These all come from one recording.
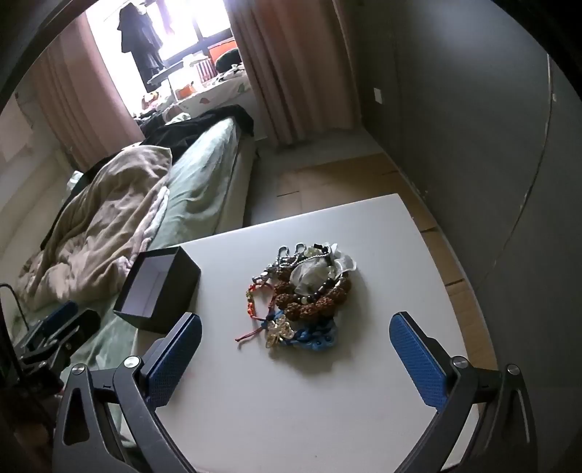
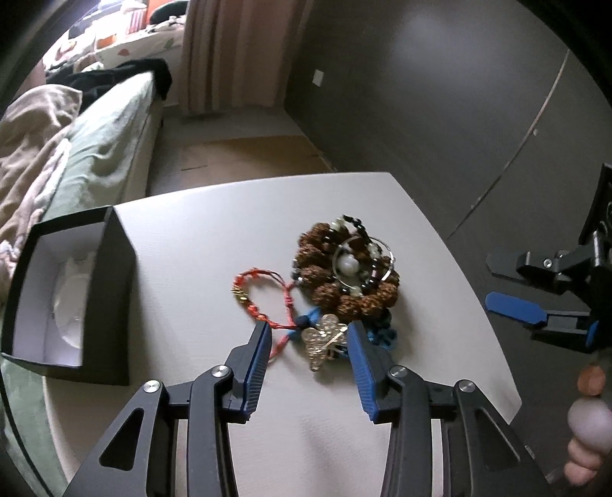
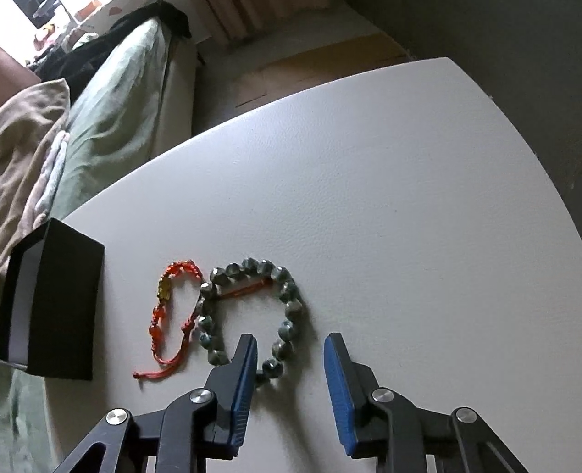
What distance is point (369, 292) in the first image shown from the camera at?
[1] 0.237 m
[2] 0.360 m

1

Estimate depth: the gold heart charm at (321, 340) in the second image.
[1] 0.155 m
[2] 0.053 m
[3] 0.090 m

1

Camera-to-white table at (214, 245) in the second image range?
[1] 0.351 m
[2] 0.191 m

2

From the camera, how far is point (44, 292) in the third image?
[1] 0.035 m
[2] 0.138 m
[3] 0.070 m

2

